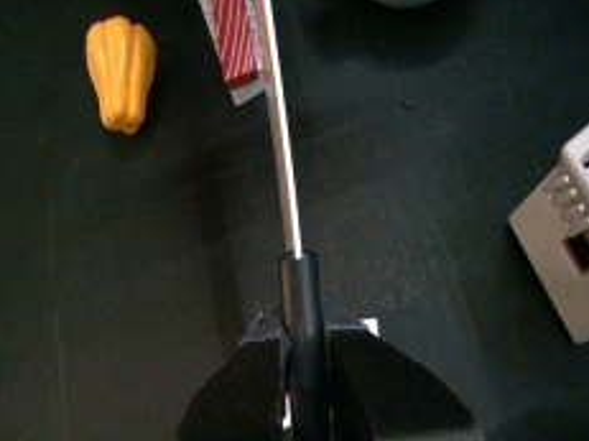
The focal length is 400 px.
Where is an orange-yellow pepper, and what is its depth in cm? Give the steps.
Pixel: (121, 54)
Endpoints: (90, 75), (154, 75)
Apparent size = 154 - 90 = 64 px
Real size: about 4.9 cm
Depth = focal length * real size / apparent size = 400 * 4.9 / 64 = 30.6 cm
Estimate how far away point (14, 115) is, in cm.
36.2
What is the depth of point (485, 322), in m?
0.272
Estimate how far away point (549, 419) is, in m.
0.255
